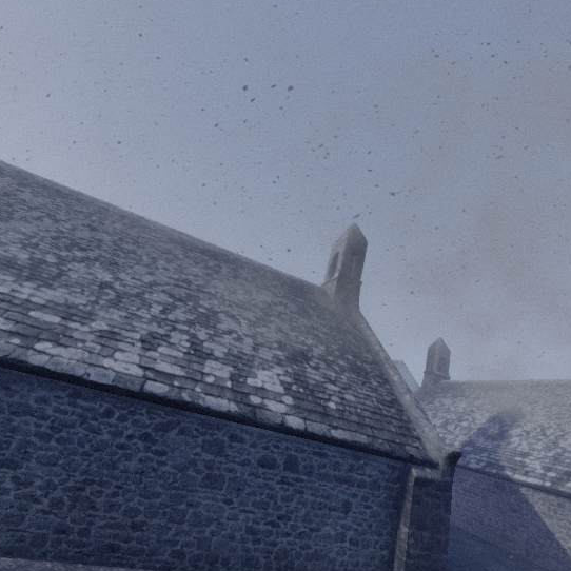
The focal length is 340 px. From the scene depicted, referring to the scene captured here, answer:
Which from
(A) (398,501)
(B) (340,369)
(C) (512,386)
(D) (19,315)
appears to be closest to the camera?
(D) (19,315)

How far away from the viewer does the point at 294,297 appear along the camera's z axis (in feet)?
44.6

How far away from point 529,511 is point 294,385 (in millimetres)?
13269

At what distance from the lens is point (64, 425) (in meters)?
6.19

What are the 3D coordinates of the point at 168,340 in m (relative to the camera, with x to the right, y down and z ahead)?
(-2.77, 1.34, 8.16)

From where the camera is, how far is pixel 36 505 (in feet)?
18.9

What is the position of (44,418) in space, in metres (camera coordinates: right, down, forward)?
(-4.22, 2.37, 6.12)

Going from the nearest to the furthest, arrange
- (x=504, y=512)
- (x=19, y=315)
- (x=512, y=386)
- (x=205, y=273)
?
(x=19, y=315)
(x=205, y=273)
(x=504, y=512)
(x=512, y=386)

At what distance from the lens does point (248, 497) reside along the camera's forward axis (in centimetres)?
685

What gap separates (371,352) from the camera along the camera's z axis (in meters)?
12.3

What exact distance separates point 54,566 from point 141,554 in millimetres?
1300

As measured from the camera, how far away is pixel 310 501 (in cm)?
723

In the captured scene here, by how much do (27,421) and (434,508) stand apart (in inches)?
346

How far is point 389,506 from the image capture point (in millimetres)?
7814

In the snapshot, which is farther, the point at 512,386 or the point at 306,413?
the point at 512,386

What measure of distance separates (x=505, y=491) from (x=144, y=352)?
671 inches

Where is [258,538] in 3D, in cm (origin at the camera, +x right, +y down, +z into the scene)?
(-53, 516, 671)

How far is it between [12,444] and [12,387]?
0.94 m

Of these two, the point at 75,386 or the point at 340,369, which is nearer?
the point at 75,386

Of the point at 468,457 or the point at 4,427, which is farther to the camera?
the point at 468,457

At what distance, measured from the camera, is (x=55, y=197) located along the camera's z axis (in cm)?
1263

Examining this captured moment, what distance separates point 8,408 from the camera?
19.7ft

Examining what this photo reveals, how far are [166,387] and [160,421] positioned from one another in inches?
26.1
